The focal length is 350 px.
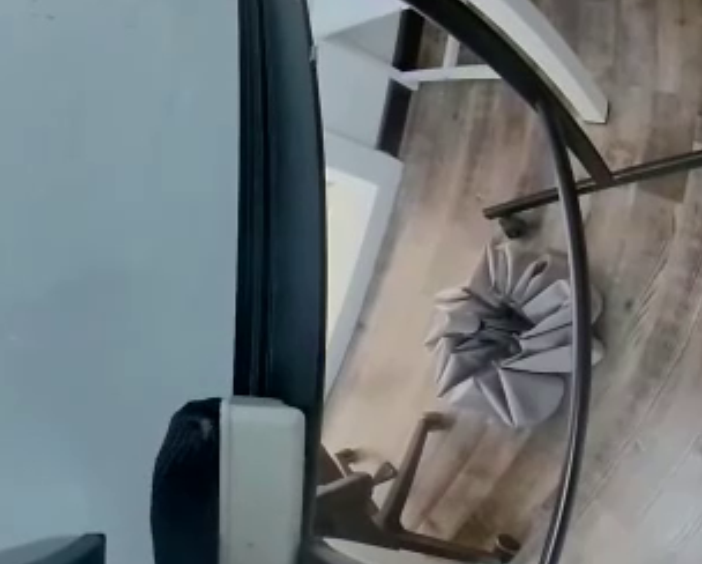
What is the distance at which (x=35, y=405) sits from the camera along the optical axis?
0.282ft

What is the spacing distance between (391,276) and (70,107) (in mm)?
1167

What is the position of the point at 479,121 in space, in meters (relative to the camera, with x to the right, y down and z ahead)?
(0.400, -0.478, 1.116)

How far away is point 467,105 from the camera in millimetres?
1152

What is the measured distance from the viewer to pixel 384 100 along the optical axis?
1272mm

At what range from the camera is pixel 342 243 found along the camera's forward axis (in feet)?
4.225

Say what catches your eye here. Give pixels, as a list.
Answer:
- eraser (241, 535)

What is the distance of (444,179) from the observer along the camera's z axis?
117.5 centimetres

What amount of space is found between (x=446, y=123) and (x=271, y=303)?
1.226m

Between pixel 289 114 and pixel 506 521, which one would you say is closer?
pixel 289 114

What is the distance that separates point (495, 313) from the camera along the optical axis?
2.573 ft

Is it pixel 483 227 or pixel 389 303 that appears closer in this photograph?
pixel 483 227

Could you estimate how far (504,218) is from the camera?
925 millimetres

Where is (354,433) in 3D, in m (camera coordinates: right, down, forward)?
(0.037, 0.519, 1.192)

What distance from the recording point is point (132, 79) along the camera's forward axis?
0.468 feet

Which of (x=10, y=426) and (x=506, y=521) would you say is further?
(x=506, y=521)

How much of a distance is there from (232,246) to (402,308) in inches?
42.38

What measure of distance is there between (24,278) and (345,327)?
3.987 feet
